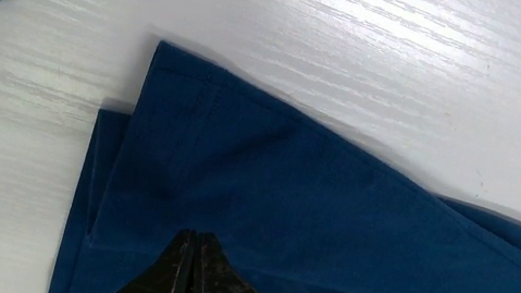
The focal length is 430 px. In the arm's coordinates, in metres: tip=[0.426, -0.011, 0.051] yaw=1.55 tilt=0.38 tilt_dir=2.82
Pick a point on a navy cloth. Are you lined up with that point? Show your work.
Navy cloth: at (323, 228)
Going straight down, the gripper lands at: (190, 192)
Offset right in the image ≈ 0.059 m
Offset up in the image ≈ -0.023 m
Image right, in the arm's axes = (cos(yaw), sin(yaw)) = (cos(1.55), sin(1.55)) = (0.021, 1.000)
Image up, in the arm's axes = (-sin(yaw), cos(yaw)) = (-1.000, 0.021)
Move = offset right × image right + offset up × image up = 0.059 × (0.021, 1.000) + (-0.023) × (-1.000, 0.021) = (0.024, 0.059) m
Goal = tip + move = (0.426, -0.011) + (0.024, 0.059) = (0.450, 0.048) m
Length of the move = √(0.024² + 0.059²) = 0.064 m
Lined up (within 0.02 m)? 0.064 ≥ 0.02, so no
